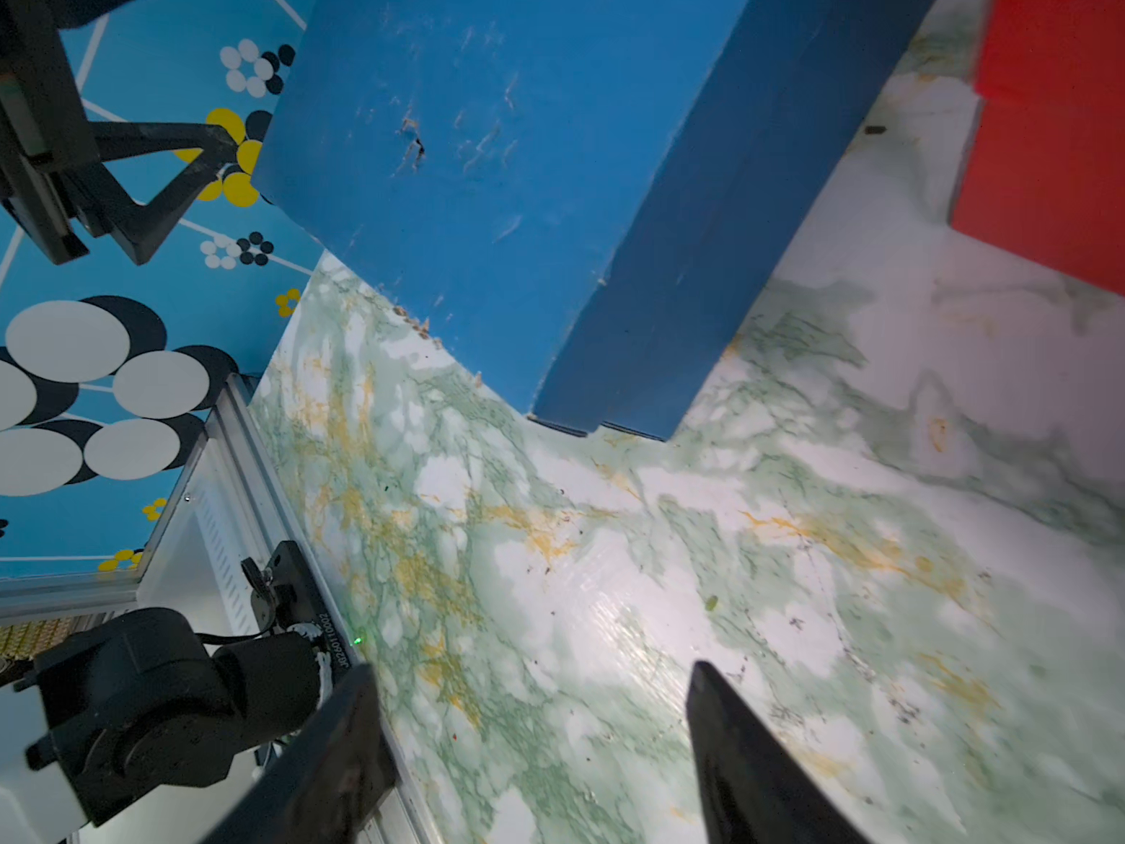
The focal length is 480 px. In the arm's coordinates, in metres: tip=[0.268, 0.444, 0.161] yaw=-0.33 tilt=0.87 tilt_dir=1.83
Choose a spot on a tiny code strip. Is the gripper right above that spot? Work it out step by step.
Tiny code strip: at (339, 640)
Where the gripper would land: (707, 604)
Offset right in the image ≈ -0.263 m
Offset up in the image ≈ -0.046 m
Image right, in the arm's axes = (cos(yaw), sin(yaw)) = (cos(-0.33), sin(-0.33)) = (0.946, -0.324)
Image up, in the arm's axes = (-sin(yaw), cos(yaw)) = (0.324, 0.946)
Move = offset right × image right + offset up × image up = -0.263 × (0.946, -0.324) + (-0.046) × (0.324, 0.946) = (-0.264, 0.042) m
Goal = tip + move = (0.268, 0.444) + (-0.264, 0.042) = (0.004, 0.486) m
Distance to move = √((-0.264)² + 0.042²) = 0.267 m
Lined up (within 0.02 m)? 0.267 ≥ 0.02, so no
